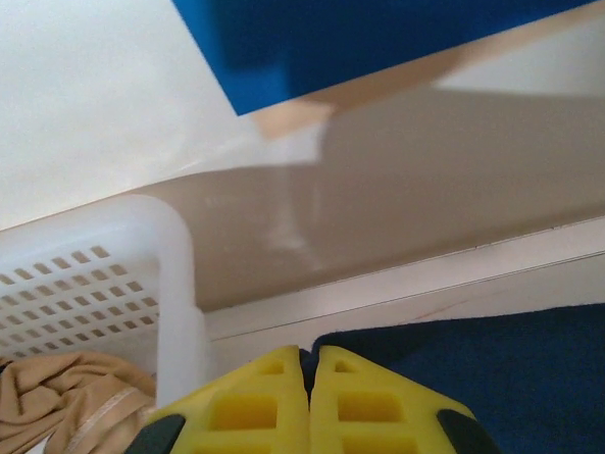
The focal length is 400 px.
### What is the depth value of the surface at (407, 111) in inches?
5.8 inches

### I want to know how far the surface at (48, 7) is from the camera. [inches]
4.1 inches

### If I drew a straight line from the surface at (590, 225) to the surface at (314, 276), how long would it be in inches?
6.2 inches

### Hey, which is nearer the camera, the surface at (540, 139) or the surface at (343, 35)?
the surface at (343, 35)

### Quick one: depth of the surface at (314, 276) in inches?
9.7 inches

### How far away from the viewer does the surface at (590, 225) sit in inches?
8.6 inches

